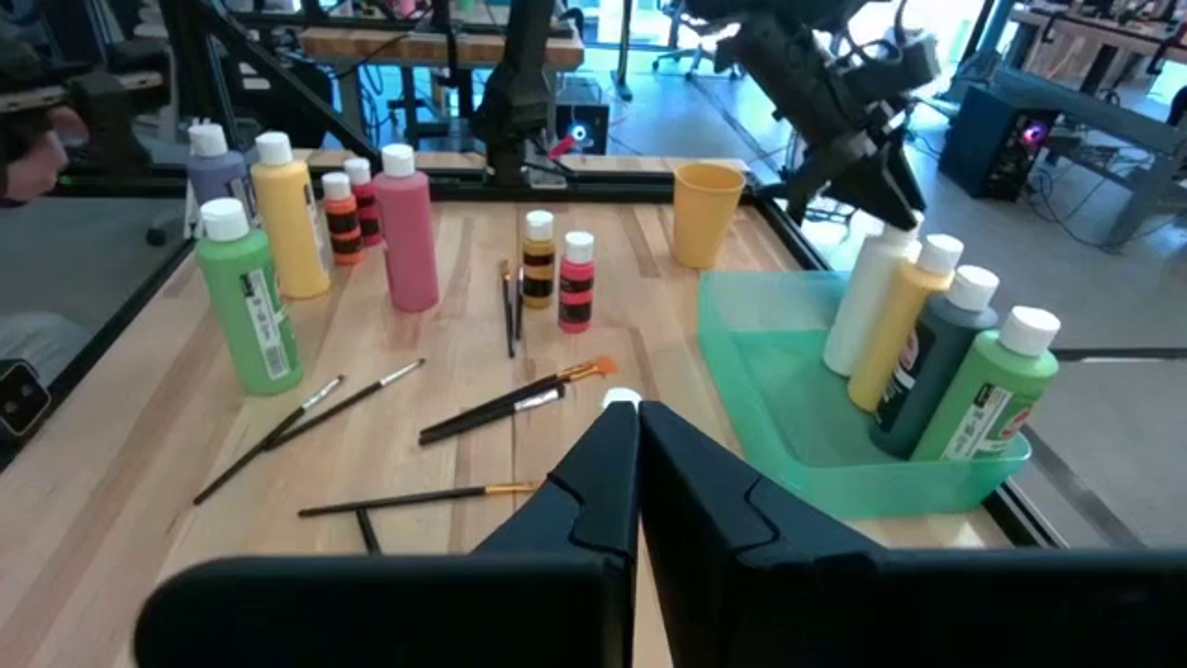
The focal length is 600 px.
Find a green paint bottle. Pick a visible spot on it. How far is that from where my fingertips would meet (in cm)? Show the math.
Where the fingertips would meet: at (645, 430), depth ≈ 10.9 cm
Green paint bottle: at (236, 266), depth ≈ 43.2 cm
Forward = object depth − fingertip depth = 43.2 − 10.9 = 32.3 cm
Right of the fingertips ≈ -26.5 cm
Down from the fingertips ≈ -6.3 cm
Straight-line distance = √(forward² + right² + down²) = √(32.3² + (-26.5)² + (-6.3)²) = 42.3 cm
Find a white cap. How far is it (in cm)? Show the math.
Pixel: (1032, 323)
Opposite edges: (1018, 353), (1040, 309)
Apparent size = √((1040 − 1018)² + (353 − 309)²) = 49 px
Real size ≈ 3.2 cm
Distance = focal length × real size / apparent size = 600 × 3.2 / 49 = 39.2 cm
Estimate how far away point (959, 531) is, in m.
0.435
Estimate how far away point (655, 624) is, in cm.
36.7
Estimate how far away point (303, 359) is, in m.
0.544
